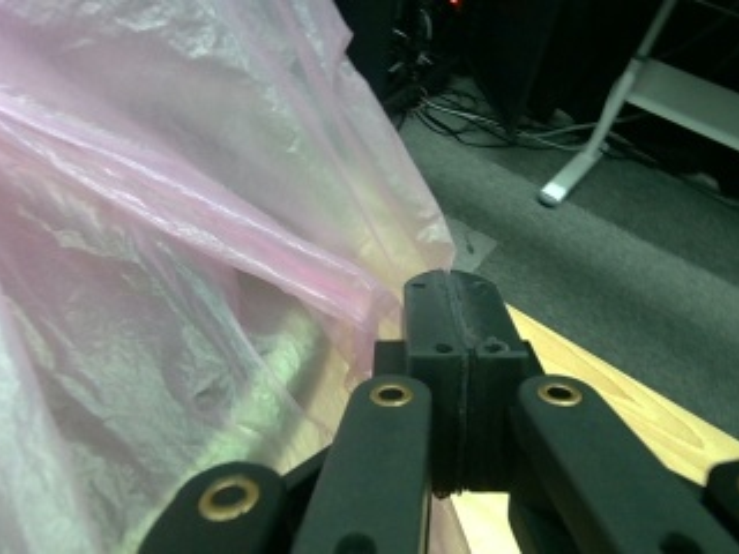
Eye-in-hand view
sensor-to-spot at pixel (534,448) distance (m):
0.06
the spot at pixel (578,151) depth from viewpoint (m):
1.78
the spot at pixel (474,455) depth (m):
0.08
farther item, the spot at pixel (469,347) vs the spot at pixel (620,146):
spot at pixel (620,146)
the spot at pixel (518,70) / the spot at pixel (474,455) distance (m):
1.65
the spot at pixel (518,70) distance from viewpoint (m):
1.52
